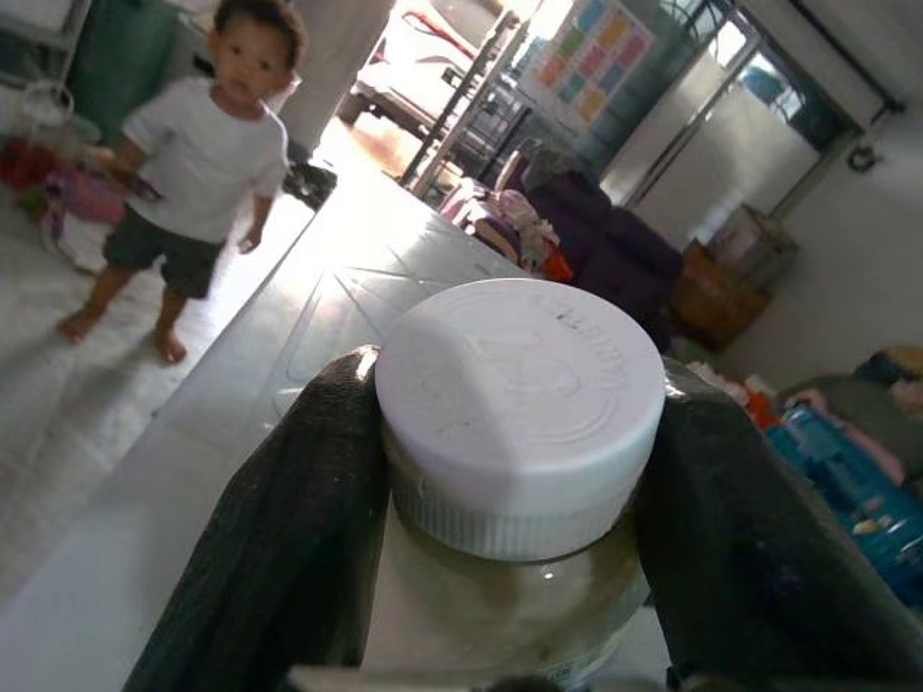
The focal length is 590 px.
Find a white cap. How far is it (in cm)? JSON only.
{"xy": [521, 385], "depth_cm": 7.0}
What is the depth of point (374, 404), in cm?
7.1
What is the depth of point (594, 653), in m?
0.086
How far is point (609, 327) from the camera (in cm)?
7.9
